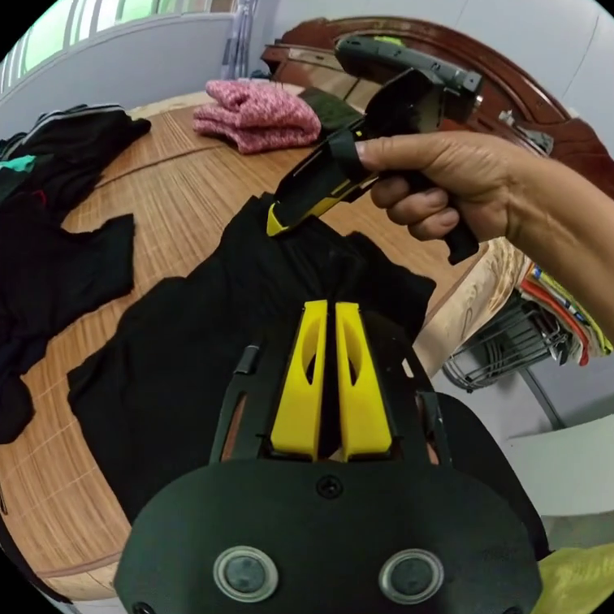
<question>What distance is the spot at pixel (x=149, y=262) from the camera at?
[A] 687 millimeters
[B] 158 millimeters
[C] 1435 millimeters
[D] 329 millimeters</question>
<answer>[D] 329 millimeters</answer>
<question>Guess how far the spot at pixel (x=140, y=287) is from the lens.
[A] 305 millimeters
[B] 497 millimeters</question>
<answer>[A] 305 millimeters</answer>
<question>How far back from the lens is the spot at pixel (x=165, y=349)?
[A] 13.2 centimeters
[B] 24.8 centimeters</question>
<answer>[B] 24.8 centimeters</answer>
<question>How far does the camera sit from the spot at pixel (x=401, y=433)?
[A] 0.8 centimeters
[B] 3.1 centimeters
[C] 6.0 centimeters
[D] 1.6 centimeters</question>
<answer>[C] 6.0 centimeters</answer>
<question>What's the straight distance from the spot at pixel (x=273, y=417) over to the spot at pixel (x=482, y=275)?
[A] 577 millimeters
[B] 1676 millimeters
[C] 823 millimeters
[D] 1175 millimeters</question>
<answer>[A] 577 millimeters</answer>
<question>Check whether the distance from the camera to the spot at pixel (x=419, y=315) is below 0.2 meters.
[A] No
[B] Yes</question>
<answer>[A] No</answer>
